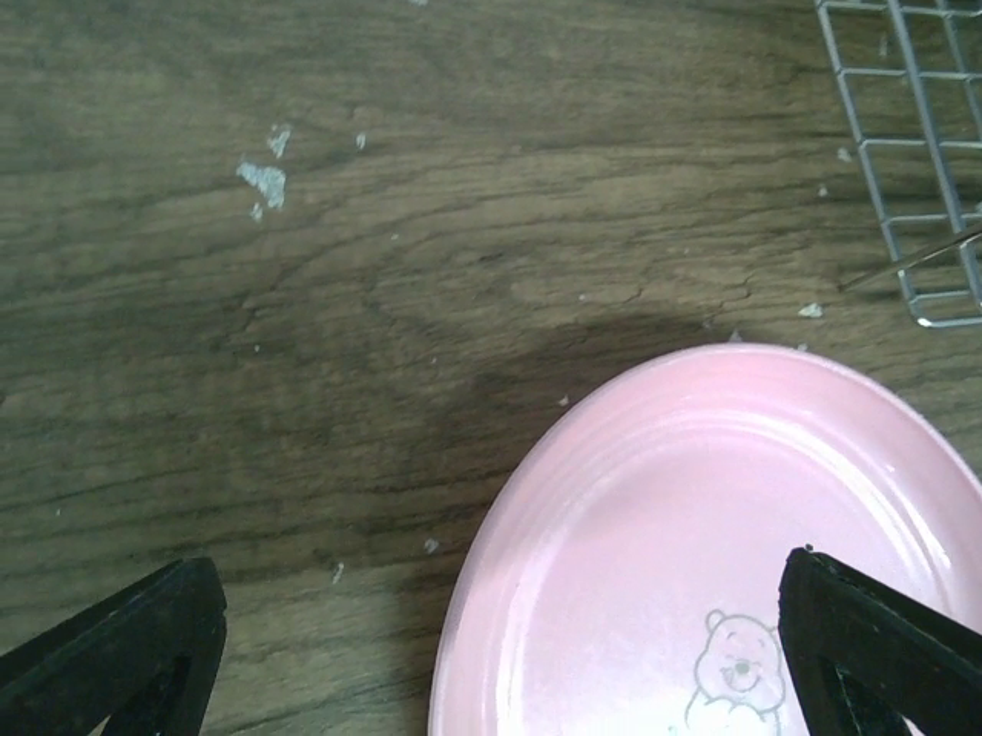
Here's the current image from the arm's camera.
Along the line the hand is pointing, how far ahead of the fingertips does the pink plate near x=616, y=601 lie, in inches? ~2.3 in.
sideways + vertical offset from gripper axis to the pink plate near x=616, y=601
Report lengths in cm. Right 3.4 cm / down 6.2 cm.
